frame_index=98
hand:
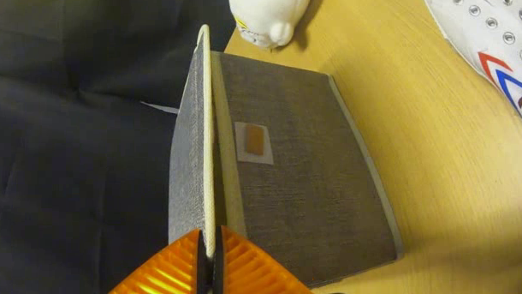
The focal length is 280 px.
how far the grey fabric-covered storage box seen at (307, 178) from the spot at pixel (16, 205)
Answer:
916 millimetres
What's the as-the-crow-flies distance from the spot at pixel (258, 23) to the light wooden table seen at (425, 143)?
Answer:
320 millimetres
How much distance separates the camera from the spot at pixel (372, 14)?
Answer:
288 millimetres
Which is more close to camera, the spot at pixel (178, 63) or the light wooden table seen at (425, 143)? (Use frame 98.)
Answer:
the light wooden table seen at (425, 143)
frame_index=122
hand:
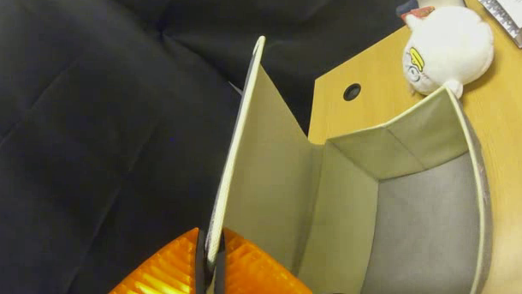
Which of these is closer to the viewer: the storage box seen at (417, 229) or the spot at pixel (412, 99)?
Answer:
the storage box seen at (417, 229)
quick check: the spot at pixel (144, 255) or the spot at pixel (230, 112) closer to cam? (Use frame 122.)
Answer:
the spot at pixel (144, 255)
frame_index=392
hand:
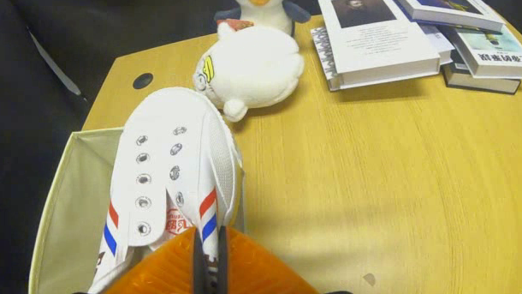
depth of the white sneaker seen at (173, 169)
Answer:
151 millimetres
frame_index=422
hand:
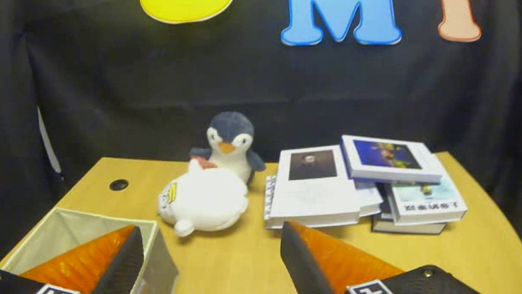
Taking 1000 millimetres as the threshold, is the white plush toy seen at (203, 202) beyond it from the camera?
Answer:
no
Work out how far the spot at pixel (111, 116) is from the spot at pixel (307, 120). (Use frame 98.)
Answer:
917 millimetres
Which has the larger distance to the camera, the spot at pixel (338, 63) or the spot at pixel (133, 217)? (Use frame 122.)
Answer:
the spot at pixel (338, 63)
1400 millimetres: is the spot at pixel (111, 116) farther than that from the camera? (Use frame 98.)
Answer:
no
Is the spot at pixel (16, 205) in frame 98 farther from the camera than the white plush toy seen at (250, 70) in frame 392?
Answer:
yes
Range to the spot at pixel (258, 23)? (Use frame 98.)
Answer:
404 millimetres
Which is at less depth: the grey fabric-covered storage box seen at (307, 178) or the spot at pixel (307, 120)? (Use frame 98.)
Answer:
the grey fabric-covered storage box seen at (307, 178)
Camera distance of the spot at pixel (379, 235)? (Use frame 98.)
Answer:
229 millimetres
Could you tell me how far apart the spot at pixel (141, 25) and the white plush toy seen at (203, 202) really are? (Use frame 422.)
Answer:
610 millimetres
